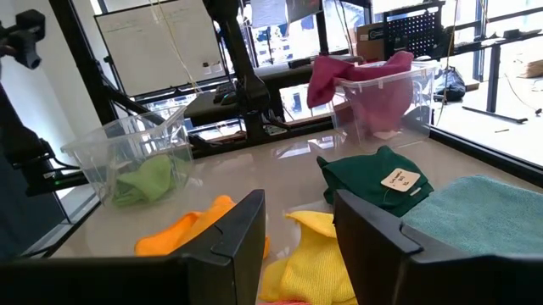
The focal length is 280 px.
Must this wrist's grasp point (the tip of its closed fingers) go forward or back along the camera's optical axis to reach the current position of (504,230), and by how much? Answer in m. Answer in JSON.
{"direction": "forward", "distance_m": 0.165}

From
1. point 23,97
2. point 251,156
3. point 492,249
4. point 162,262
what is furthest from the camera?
point 23,97

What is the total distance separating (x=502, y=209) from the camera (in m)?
0.30

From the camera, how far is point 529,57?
332.5cm

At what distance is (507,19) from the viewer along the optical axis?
307.8cm

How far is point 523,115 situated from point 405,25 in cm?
194.3

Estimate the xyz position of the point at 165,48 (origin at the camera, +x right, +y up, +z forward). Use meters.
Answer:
(-1.313, 1.241, 3.248)

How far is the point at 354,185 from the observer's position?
371 millimetres

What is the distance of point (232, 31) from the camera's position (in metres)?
0.66

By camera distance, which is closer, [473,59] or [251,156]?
[251,156]

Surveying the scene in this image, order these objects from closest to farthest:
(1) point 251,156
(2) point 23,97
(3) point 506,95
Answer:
(1) point 251,156, (2) point 23,97, (3) point 506,95

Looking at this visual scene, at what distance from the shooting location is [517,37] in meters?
2.62

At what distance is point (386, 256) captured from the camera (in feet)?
0.21

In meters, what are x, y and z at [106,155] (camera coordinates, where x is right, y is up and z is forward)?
(-0.310, -0.003, 0.502)

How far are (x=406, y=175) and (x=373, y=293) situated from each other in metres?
0.33

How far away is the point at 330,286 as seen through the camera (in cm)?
23.5

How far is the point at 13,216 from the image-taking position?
91.19 inches

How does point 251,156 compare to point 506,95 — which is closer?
point 251,156

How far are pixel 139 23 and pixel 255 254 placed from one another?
12.296 ft

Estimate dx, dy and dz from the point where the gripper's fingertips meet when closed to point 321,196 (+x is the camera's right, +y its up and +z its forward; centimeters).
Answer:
(6.2, -5.1, 34.3)

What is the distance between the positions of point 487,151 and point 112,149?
0.65 m

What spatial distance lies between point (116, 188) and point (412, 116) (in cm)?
60.7

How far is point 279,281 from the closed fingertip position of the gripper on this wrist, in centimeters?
19.0

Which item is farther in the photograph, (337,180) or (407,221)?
(337,180)

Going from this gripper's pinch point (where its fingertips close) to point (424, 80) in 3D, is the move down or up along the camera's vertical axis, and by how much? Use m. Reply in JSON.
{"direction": "up", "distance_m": 0.167}

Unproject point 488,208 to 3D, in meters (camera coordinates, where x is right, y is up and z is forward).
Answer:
(0.235, -0.061, 0.305)

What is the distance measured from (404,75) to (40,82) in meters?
4.12
